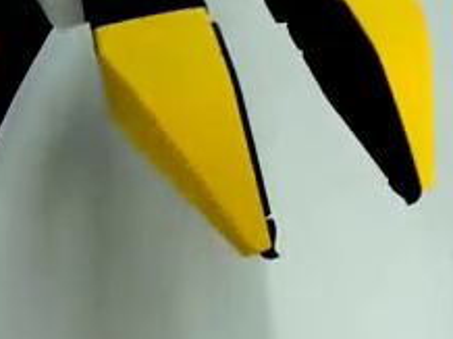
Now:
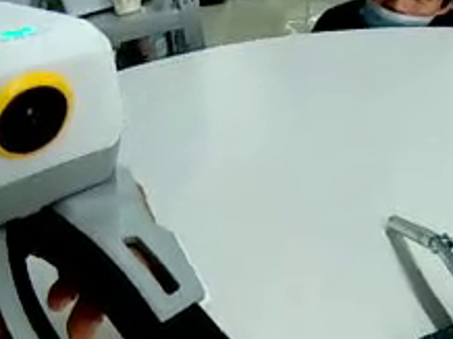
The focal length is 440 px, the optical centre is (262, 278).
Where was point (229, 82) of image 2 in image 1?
out of view
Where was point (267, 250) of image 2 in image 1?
hidden
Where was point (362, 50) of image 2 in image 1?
out of view
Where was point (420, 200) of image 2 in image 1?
out of view
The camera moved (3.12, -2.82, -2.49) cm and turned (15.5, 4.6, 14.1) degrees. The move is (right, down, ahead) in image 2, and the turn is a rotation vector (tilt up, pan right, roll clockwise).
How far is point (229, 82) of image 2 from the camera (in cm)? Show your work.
Same point in image 1: out of view, so can't triangulate
Depth by eye ≈ 47.2 cm
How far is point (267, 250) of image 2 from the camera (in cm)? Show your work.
Same point in image 1: hidden, so can't triangulate
Depth by eye ≈ 28.2 cm
